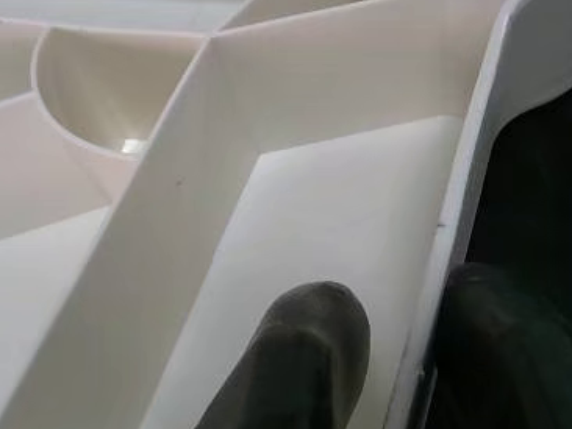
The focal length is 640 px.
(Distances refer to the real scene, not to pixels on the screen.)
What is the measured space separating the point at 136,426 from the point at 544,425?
0.310 feet

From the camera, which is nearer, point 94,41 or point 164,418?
point 164,418

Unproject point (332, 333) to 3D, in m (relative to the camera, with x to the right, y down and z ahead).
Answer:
(0.006, 0.014, 0.074)

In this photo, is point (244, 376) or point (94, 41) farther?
point (94, 41)

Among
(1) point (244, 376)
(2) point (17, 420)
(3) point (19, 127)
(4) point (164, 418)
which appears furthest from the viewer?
(3) point (19, 127)

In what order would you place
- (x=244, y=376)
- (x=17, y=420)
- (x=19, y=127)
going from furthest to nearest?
(x=19, y=127) → (x=17, y=420) → (x=244, y=376)

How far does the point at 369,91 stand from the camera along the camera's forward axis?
6.03 inches

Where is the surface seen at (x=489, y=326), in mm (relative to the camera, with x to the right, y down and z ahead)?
(24, 13, 72)

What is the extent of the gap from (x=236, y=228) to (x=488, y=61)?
68mm

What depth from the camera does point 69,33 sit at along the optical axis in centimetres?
17.3

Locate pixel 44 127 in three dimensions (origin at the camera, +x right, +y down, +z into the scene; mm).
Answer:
(-58, -21, 162)

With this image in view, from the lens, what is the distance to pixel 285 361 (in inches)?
2.71

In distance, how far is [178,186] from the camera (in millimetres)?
141

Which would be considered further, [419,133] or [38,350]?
[419,133]

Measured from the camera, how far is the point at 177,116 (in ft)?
0.467

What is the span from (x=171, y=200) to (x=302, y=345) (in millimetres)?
75

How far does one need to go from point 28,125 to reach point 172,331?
0.211ft

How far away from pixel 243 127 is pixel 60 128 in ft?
0.142

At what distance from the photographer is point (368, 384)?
0.353ft

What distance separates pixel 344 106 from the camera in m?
0.157

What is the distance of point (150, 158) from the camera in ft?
0.444

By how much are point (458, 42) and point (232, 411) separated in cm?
10.4

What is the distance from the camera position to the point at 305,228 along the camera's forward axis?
0.147 meters
